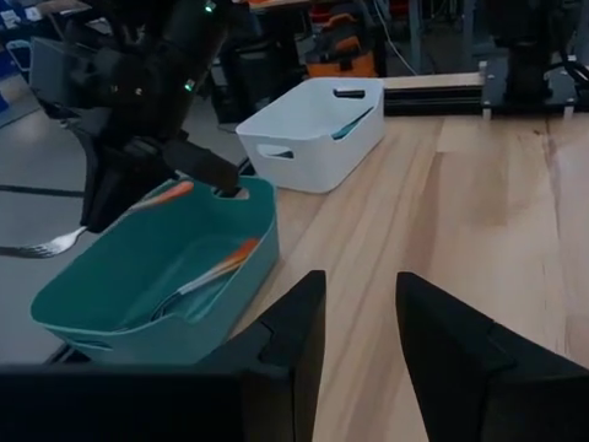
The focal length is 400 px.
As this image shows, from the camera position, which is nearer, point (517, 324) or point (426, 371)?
point (426, 371)

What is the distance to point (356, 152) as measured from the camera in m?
0.52

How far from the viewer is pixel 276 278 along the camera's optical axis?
0.40 meters

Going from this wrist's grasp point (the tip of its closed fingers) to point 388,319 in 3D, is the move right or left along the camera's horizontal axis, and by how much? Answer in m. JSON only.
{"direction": "right", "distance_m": 0.059}

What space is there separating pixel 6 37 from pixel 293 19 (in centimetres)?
242.0

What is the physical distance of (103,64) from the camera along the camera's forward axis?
0.26 m

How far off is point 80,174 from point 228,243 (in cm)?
292.1

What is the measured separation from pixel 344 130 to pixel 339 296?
30.5 centimetres

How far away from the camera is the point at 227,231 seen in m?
0.46

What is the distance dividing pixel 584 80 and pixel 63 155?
368.5cm

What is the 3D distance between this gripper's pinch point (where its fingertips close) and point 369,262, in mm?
284

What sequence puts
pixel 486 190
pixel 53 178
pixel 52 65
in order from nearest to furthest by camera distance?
1. pixel 52 65
2. pixel 486 190
3. pixel 53 178

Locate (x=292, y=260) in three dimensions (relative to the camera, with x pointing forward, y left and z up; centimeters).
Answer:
(41.5, 0.1, -4.1)

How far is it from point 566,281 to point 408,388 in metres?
0.17

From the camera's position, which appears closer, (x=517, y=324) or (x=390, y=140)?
(x=517, y=324)

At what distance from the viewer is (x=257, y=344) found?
0.07m

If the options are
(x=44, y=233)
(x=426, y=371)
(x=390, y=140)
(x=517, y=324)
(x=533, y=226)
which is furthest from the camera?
(x=44, y=233)

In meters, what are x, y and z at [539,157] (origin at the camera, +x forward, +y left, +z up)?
(0.459, -0.299, 0.078)

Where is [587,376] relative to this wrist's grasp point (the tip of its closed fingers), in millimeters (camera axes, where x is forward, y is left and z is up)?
(-71, -9, 4)

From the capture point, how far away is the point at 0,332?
1752 mm

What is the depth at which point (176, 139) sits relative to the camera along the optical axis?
0.926ft

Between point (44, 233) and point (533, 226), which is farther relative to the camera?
point (44, 233)

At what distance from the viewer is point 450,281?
1.119 feet

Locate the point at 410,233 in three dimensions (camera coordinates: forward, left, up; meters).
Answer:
(0.405, -0.121, -0.013)

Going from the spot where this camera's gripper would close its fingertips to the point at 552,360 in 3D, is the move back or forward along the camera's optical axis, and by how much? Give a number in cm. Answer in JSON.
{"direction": "back", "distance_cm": 5.1}

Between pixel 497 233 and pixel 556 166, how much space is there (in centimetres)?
14.6

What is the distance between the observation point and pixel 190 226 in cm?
46.1
